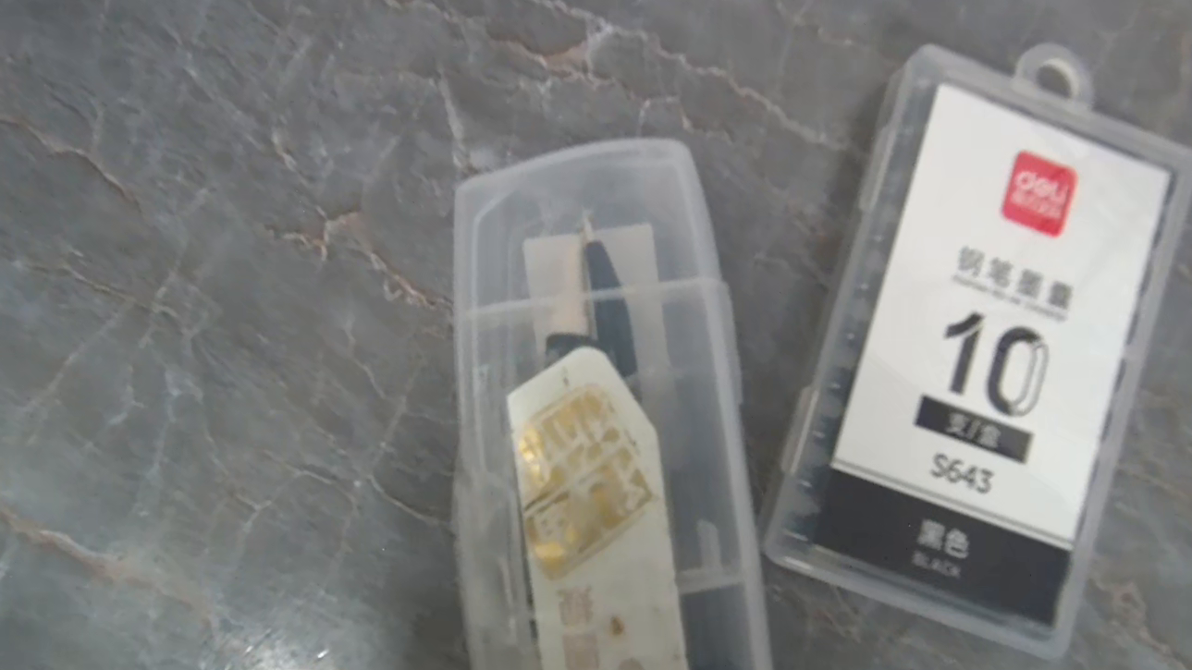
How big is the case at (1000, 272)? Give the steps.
True size ≈ 10.2 cm
Opposite edges: (908, 609), (1062, 49)
Size in pixels = sqrt((1062 - 908)^2 + (609 - 49)^2) = 581 px
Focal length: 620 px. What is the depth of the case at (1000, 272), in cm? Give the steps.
Depth = focal length * true size / size in pixels = 620 * 10.2 / 581 = 10.9 cm
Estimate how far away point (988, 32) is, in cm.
12.1
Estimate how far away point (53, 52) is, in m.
0.110
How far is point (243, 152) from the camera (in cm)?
11.1
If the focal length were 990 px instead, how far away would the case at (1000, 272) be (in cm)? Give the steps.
Depth = focal length * true size / size in pixels = 990 * 10.2 / 581 = 17.4 cm
